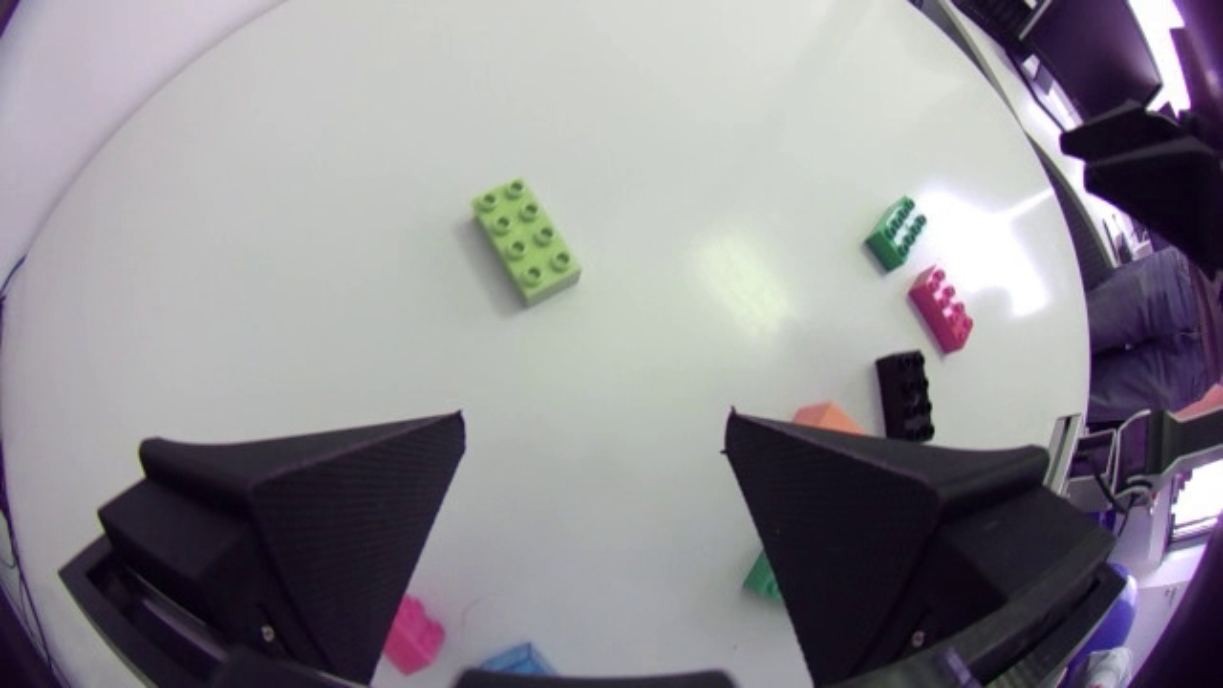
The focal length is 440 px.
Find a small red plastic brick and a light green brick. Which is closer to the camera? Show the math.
Small red plastic brick: pixel (417, 633), depth ≈ 14.6 cm
Light green brick: pixel (520, 230), depth ≈ 21.4 cm
Comparison: 14.6 < 21.4
Closer to the camera: small red plastic brick
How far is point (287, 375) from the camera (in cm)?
19.3
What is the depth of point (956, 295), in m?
0.273
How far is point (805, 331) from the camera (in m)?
0.241
